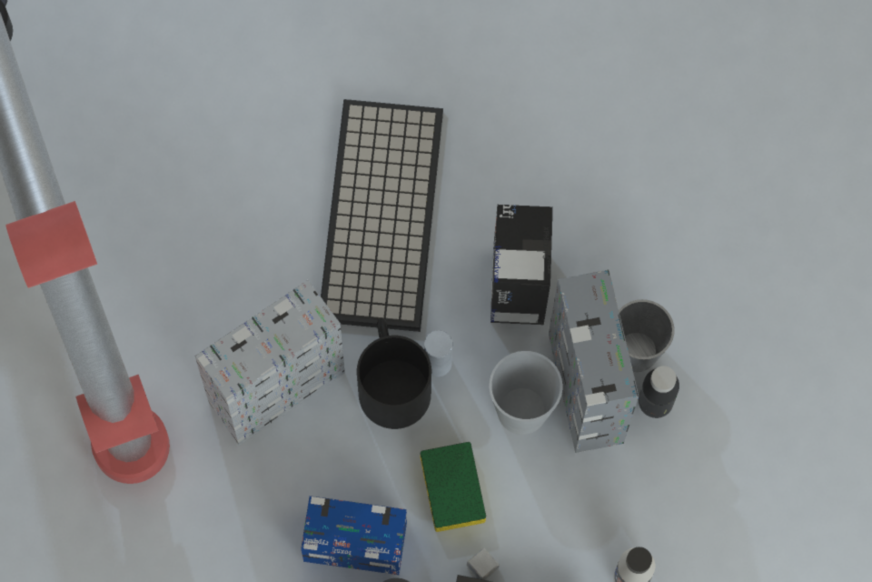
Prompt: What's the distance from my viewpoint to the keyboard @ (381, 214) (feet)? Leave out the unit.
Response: 10.4

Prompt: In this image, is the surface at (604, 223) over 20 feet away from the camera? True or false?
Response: False.

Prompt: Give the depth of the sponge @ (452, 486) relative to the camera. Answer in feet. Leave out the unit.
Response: 10.0

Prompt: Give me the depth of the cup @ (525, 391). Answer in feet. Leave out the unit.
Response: 10.2

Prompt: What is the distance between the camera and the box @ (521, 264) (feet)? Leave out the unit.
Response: 9.8

